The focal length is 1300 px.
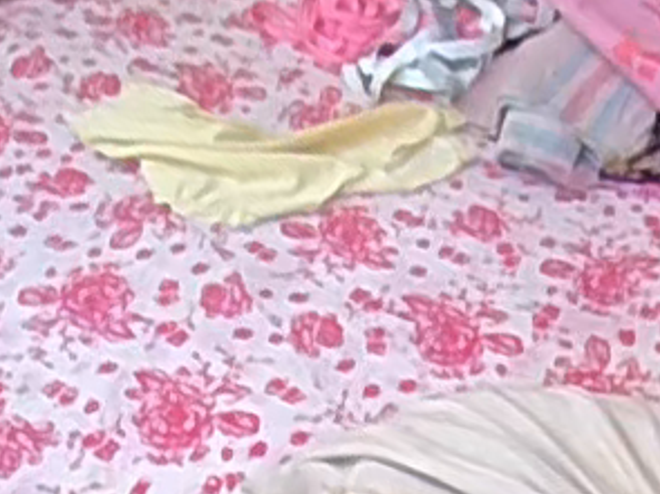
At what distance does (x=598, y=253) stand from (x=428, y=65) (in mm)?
220

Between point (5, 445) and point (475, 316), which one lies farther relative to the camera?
point (475, 316)

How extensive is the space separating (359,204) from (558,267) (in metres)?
0.14

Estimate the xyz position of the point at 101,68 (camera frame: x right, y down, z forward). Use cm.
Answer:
(-18.2, -14.3, 104.1)

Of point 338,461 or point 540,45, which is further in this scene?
point 540,45

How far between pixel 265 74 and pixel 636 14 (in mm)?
294

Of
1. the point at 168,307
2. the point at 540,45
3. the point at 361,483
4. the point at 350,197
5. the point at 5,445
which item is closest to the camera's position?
the point at 361,483

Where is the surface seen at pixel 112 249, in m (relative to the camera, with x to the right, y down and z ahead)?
(-0.143, 0.001, 0.859)

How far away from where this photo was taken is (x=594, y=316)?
0.85 m

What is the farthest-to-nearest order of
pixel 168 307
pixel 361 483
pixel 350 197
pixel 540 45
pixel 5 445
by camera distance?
pixel 540 45 → pixel 350 197 → pixel 168 307 → pixel 5 445 → pixel 361 483

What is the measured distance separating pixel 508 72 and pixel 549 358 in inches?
10.65

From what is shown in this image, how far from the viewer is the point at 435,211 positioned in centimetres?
91.5

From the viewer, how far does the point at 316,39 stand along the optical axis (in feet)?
3.48

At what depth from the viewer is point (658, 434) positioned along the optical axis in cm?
62.7

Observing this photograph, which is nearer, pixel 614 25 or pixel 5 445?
pixel 5 445

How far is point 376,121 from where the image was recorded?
37.66 inches

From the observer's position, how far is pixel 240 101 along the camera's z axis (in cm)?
101.9

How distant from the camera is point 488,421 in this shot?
2.047 feet

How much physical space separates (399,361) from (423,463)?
220 millimetres

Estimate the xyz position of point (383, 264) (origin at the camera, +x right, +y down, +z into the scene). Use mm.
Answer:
(36, 12, 863)

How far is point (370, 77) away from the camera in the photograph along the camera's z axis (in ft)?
3.37

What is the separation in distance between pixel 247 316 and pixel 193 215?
0.337ft

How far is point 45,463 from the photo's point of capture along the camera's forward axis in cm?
73.4
